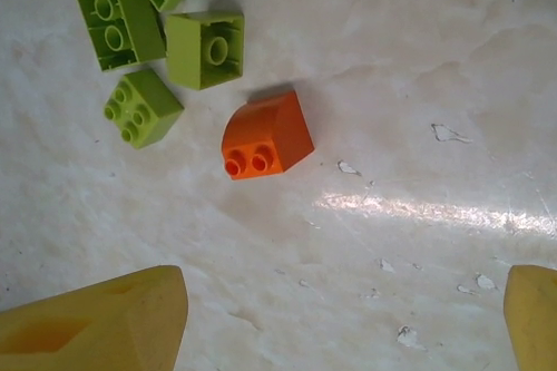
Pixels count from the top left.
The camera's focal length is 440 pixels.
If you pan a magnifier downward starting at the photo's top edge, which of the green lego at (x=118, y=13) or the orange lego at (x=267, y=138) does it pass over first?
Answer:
the green lego
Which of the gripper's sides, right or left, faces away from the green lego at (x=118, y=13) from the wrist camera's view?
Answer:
right
